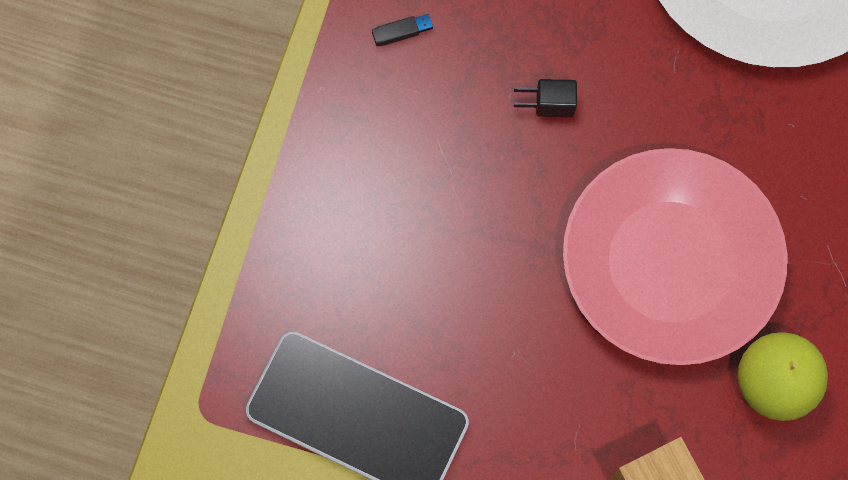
Could you work out the distance between the point at (767,201) and the plate at (675,256) in meters?
Looks like 0.08 metres.
From this vantage point, how far off is the point at (617,219) in meters?
Depth: 1.28 metres.
So how far away from us is the point at (221,384) in this picture in meters?
It's roughly 1.24 metres from the lens.
Checking: how far is the plate at (675,256) from my camera right now in meters?
Close to 1.27 metres.
What's the as-the-crow-flies distance from the plug at (552,98) to the phone at (355,413) in meters?
About 0.29 metres.
What's the z-distance of the phone at (355,413) from the camera in meters?
About 1.23 metres.
